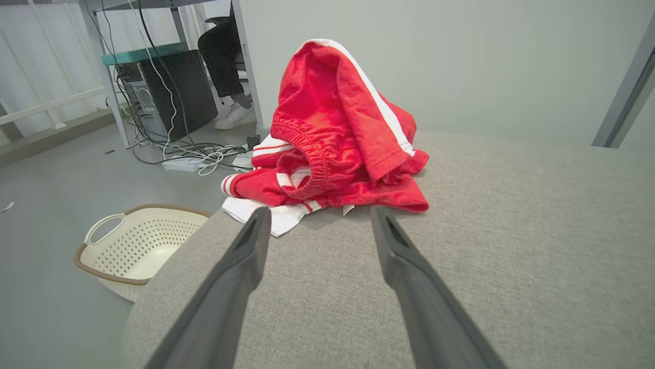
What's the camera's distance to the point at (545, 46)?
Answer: It's roughly 52.4 cm from the lens.
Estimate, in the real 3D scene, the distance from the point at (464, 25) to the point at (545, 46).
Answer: About 17.5 cm, straight-line.
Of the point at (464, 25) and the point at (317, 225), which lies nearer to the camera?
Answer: The point at (317, 225) is in front.
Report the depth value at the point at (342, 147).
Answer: About 26.5 cm.
